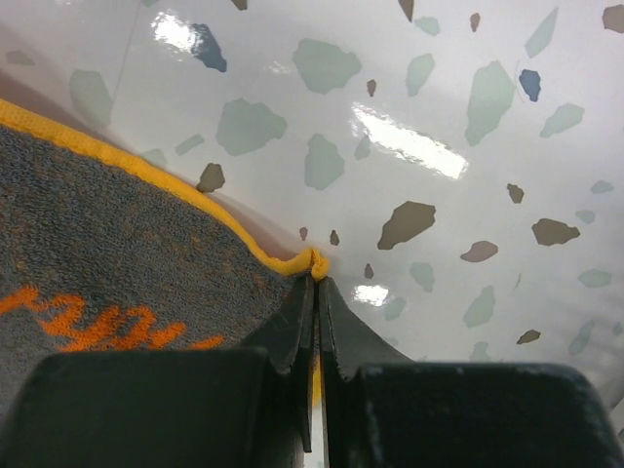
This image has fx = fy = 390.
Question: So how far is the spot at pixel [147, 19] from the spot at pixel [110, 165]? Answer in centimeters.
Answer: approximately 4.9 cm

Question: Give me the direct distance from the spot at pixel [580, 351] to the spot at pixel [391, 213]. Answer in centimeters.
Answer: approximately 11.0 cm

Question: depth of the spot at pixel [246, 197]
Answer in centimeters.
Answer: approximately 14.0 cm

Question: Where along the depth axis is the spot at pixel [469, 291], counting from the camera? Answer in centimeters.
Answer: approximately 15.6 cm

